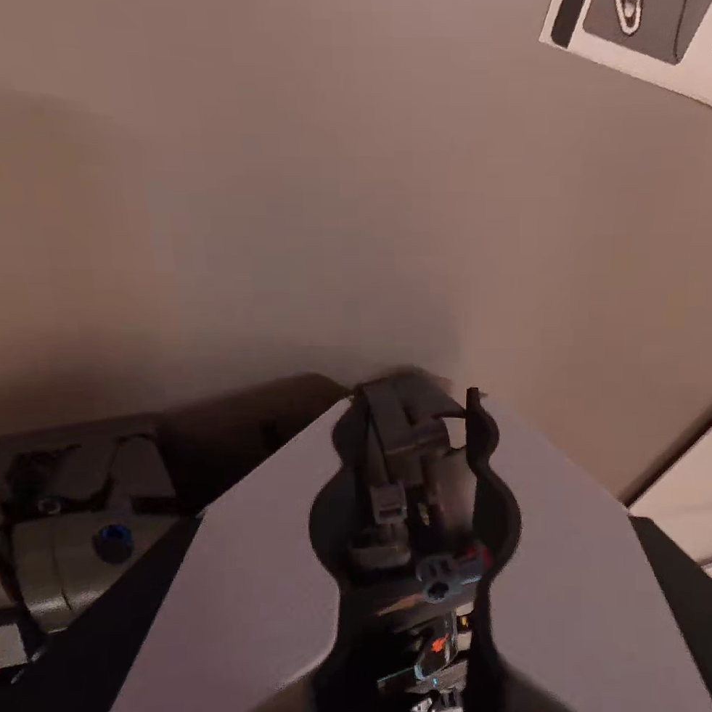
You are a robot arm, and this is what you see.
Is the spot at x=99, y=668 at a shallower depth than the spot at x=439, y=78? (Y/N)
Y
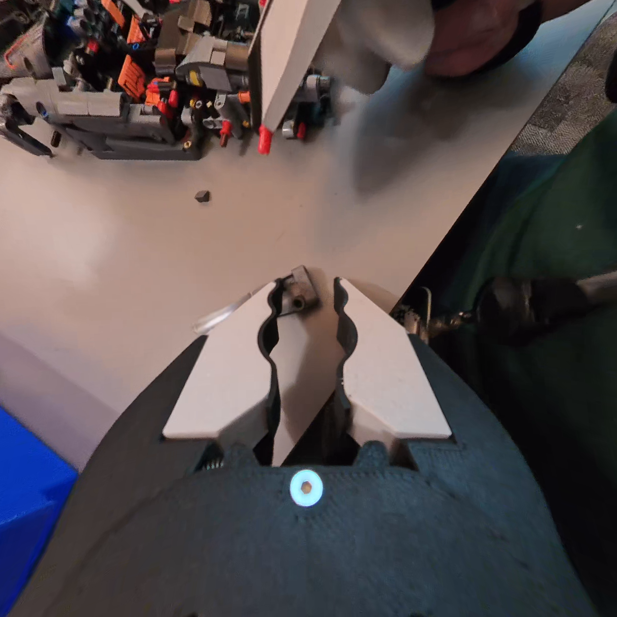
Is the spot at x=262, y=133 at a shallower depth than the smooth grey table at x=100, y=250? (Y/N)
Y
